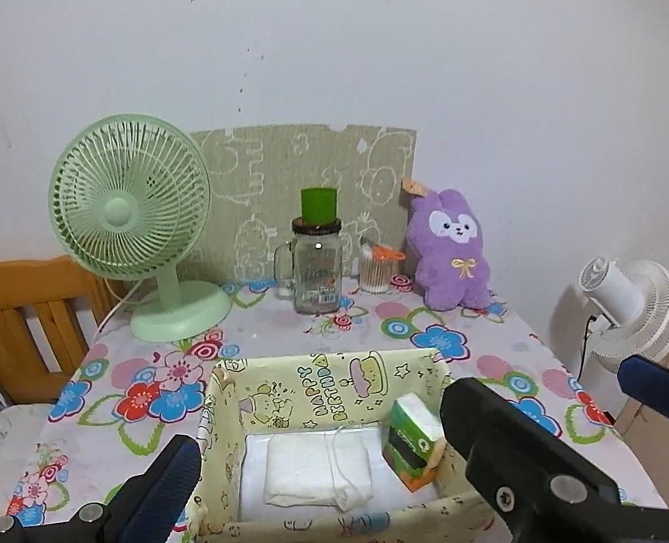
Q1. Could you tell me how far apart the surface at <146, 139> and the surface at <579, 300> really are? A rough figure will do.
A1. 996mm

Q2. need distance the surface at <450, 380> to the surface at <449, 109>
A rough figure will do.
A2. 514mm

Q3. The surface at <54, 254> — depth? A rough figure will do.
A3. 548mm

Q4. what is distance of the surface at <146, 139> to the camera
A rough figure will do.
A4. 338mm

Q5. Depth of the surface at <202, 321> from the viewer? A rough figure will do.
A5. 502mm

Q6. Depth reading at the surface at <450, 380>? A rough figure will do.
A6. 259mm

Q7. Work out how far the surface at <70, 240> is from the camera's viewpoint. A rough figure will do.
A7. 361mm

